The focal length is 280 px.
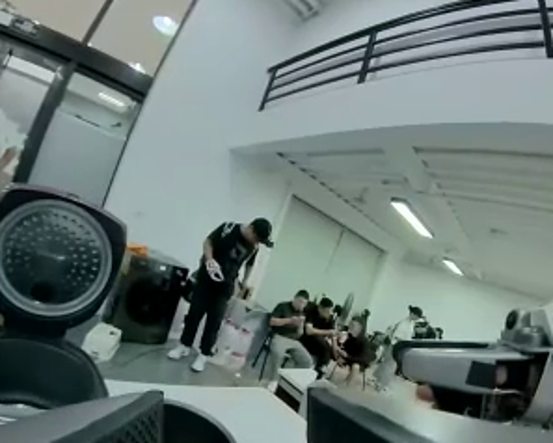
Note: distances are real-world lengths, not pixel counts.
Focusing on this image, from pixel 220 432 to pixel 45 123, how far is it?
335.6 cm

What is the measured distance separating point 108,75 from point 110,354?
9.639 feet

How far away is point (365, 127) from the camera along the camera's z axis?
2.066 meters

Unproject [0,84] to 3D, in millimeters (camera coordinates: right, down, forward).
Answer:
(-2779, -1553, 1993)

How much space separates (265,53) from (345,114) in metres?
2.173

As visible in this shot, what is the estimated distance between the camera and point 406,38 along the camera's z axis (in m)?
2.299

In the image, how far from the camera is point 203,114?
328.9cm

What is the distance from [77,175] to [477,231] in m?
5.198

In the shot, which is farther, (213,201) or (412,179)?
(213,201)

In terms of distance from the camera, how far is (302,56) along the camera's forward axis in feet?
10.674

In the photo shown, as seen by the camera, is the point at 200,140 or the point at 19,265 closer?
the point at 19,265

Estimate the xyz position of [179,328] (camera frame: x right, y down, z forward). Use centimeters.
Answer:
(-104.9, 117.5, 281.2)

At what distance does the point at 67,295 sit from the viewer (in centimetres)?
44.7

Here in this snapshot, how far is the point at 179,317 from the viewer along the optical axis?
281.9 centimetres

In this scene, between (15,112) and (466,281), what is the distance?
298.68 inches

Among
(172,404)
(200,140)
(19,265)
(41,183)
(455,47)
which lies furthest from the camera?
(200,140)

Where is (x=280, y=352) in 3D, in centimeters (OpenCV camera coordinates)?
(7.3, 155.2, 312.2)

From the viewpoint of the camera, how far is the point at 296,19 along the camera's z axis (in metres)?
3.966

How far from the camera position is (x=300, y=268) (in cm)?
467.4

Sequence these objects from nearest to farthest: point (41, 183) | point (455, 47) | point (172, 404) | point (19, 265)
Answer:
point (19, 265)
point (172, 404)
point (455, 47)
point (41, 183)

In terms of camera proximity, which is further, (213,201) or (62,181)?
(213,201)

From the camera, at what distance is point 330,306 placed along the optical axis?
390.8cm

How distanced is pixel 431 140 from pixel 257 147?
189.1 cm
